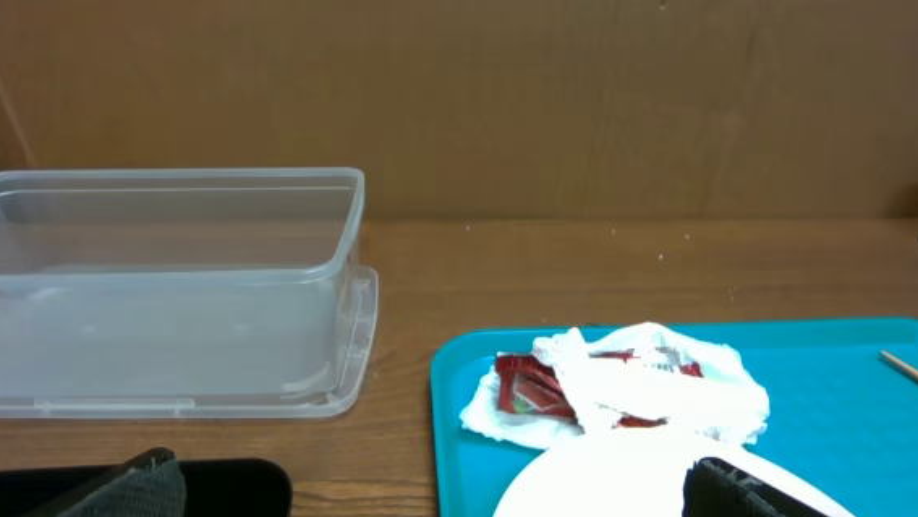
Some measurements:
Is the teal tray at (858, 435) positioned less than 20 cm from the arm's fingertips? Return a boolean. False
